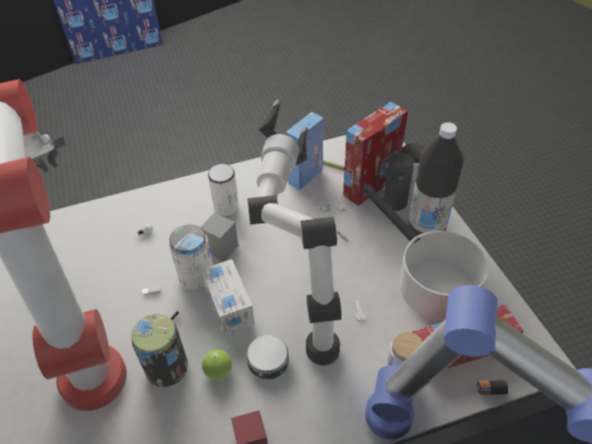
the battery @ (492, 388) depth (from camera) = 110.1cm
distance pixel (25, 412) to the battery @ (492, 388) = 89.7cm
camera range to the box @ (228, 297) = 118.8cm
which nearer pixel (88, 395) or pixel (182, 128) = Pixel (88, 395)
